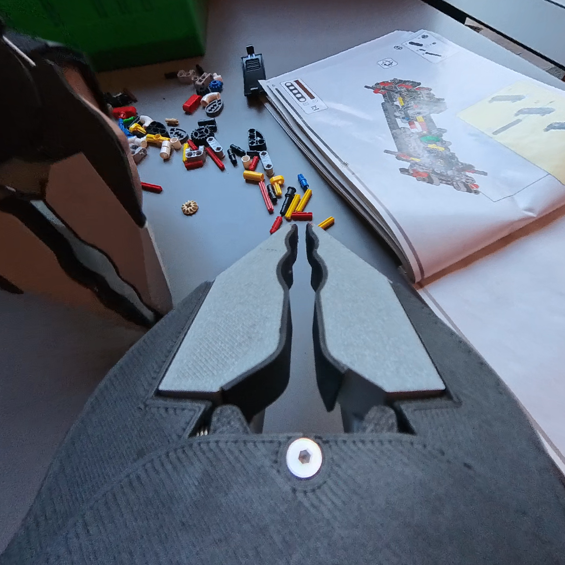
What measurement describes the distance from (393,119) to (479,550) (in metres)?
0.271

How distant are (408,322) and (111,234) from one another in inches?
5.53

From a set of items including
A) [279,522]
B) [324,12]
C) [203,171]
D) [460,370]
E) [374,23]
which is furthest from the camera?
[324,12]

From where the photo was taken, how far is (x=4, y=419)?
192 mm

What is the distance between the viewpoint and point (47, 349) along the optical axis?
20.6 centimetres

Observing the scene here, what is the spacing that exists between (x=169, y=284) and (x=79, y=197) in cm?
8.7

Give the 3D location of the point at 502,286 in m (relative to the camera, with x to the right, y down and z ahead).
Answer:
(0.135, 0.001, 0.173)

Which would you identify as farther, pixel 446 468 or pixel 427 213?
pixel 427 213

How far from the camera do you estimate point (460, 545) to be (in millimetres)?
43

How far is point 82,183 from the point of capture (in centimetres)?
13.6

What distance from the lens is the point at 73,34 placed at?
30.2cm

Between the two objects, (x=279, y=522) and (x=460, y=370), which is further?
(x=460, y=370)

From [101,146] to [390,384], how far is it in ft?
0.483

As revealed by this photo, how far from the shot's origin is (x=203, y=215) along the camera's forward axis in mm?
236

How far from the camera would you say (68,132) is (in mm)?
126

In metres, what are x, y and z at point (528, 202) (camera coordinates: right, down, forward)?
(0.161, -0.053, 0.177)

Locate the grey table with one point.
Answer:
(217, 245)

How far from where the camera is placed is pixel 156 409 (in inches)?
2.59

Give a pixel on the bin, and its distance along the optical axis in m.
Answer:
(103, 1), 0.278 m
